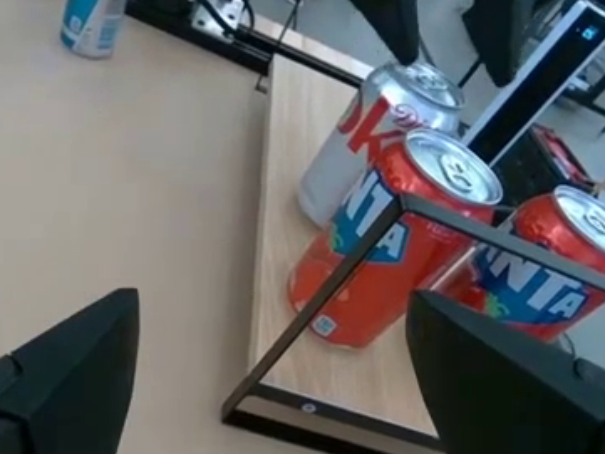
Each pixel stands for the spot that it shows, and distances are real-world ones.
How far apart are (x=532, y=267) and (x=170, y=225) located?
9.71 inches

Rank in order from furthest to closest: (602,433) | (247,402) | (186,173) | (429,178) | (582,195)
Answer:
(186,173) → (582,195) → (247,402) → (429,178) → (602,433)

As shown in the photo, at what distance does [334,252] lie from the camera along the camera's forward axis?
30.3 cm

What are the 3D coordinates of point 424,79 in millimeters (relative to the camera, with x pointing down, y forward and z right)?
(-95, 362, 76)

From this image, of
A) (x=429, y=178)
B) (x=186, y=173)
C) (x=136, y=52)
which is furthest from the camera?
(x=136, y=52)

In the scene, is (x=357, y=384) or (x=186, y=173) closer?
(x=357, y=384)

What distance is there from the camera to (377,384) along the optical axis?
1.078ft

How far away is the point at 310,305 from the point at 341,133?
0.16 meters

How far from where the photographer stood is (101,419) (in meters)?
0.08

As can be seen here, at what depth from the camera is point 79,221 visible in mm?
369

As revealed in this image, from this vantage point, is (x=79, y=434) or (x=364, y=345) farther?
(x=364, y=345)

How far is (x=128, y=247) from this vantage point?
1.233 feet

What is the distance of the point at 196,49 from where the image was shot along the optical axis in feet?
2.12

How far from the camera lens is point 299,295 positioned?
329 mm

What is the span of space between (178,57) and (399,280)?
43.6 centimetres

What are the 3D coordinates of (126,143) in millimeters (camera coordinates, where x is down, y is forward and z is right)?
(-72, 454, -152)

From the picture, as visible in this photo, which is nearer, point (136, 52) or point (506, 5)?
point (506, 5)

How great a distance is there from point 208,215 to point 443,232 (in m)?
0.23

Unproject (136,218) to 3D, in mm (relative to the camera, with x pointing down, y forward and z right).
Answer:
(-6, 398, -126)

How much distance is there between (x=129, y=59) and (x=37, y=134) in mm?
182

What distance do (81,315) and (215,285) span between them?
309 mm

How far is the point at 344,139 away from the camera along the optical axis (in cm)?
37.5

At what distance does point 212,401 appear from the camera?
0.33 metres
